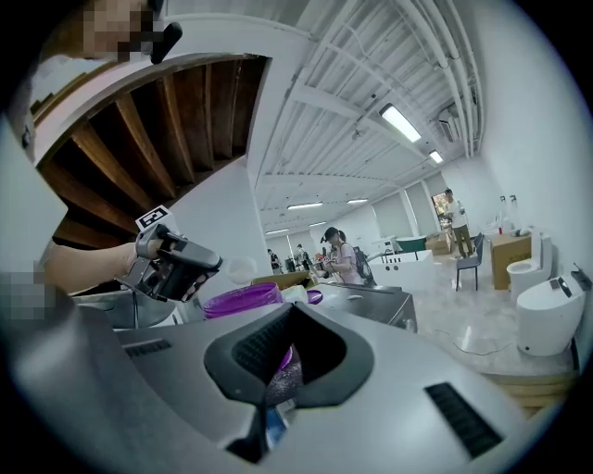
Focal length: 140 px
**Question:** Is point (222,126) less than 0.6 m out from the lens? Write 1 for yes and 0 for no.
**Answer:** 0

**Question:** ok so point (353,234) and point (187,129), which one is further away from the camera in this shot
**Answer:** point (353,234)

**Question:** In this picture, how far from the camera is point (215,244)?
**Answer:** around 1.45 m

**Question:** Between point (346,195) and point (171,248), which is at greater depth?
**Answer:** point (346,195)

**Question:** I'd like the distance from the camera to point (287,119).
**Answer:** around 1.46 m

